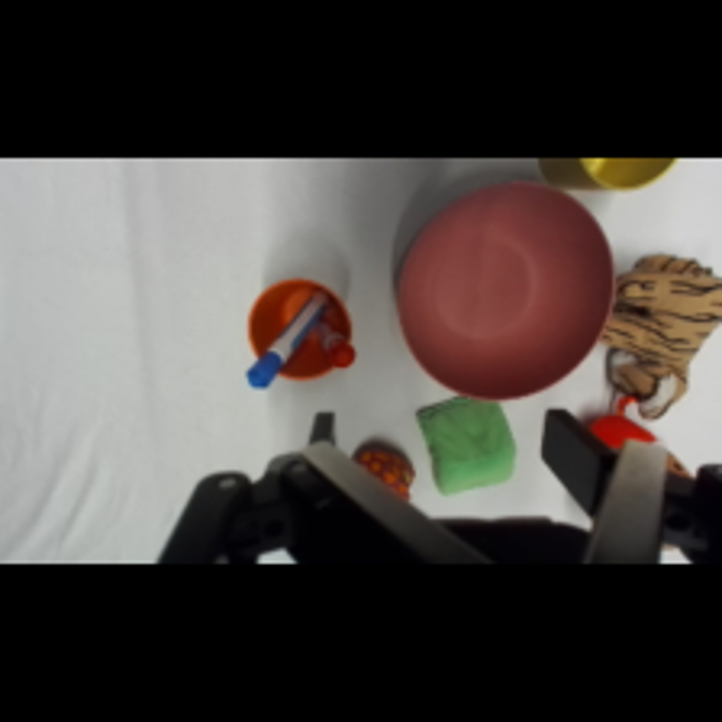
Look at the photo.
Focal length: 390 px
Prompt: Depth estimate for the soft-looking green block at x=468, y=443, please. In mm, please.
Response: 380 millimetres

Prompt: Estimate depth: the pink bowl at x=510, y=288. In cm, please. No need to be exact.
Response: 37 centimetres

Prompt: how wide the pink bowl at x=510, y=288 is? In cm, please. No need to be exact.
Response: 17 centimetres

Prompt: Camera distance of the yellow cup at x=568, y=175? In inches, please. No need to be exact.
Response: 12 inches

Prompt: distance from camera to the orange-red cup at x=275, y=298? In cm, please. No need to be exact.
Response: 32 centimetres

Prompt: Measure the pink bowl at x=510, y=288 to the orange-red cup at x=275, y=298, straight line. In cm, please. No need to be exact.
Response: 22 centimetres

